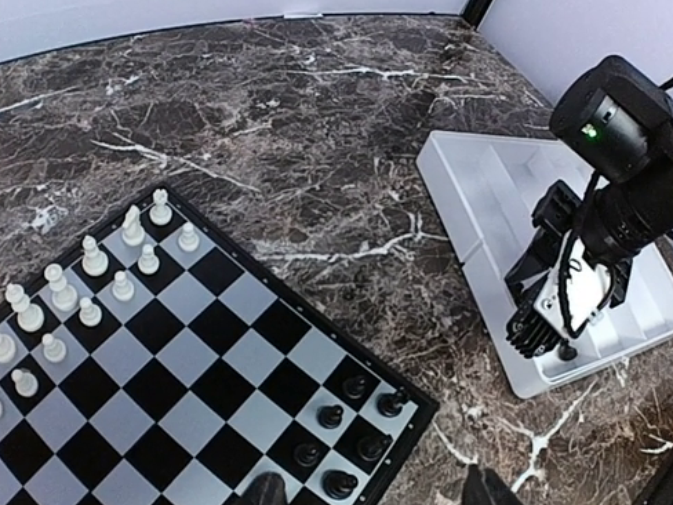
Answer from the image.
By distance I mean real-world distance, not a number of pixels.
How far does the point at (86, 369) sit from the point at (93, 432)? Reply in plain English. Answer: Somewhere around 4.3 centimeters.
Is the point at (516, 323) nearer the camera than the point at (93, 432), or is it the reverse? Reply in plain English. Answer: That's the point at (93, 432).
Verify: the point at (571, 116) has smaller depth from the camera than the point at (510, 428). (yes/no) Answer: Yes.
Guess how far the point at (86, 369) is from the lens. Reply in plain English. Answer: About 27.6 centimeters from the camera.
